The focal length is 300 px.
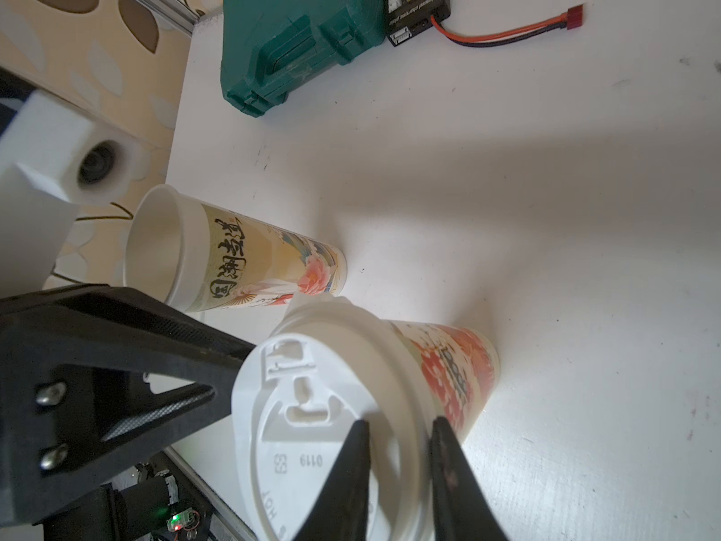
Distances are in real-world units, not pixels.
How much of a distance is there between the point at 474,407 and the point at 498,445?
0.089 metres

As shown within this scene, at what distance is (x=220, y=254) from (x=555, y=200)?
25.3cm

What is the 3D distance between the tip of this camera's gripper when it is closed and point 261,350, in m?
0.067

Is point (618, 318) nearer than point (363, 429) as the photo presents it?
No

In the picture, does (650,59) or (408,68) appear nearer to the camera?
(650,59)

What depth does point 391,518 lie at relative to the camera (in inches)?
3.78

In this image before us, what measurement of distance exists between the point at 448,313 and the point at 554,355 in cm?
8.8

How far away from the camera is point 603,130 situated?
0.676 ft

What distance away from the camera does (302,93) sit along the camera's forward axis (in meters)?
0.423

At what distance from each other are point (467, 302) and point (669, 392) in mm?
141

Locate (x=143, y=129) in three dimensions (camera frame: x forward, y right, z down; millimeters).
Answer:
(674, -440, -272)

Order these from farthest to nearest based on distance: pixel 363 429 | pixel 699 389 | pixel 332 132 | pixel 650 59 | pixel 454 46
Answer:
1. pixel 332 132
2. pixel 454 46
3. pixel 650 59
4. pixel 699 389
5. pixel 363 429

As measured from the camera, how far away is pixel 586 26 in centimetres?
21.9

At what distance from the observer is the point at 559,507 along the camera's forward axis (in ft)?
0.669

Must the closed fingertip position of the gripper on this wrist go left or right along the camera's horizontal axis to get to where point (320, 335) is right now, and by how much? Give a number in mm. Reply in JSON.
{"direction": "left", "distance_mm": 26}

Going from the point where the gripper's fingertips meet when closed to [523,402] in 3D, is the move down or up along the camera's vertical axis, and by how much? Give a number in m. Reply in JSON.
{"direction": "down", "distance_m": 0.047}

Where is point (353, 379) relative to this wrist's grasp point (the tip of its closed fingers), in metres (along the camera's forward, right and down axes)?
(0.012, -0.014, -0.014)

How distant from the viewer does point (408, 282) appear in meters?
0.294

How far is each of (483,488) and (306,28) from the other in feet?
1.573

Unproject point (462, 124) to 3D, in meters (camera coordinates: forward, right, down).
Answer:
(0.275, 0.098, -0.129)

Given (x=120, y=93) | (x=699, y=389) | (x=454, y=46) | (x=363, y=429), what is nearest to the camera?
(x=363, y=429)

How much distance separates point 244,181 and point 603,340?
19.01 inches

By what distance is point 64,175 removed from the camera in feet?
0.399

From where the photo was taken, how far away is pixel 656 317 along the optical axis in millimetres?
179

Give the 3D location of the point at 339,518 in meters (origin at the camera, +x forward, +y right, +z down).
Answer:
(0.062, -0.004, 0.046)

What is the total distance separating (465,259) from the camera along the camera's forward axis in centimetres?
26.1

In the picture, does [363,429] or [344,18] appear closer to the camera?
[363,429]
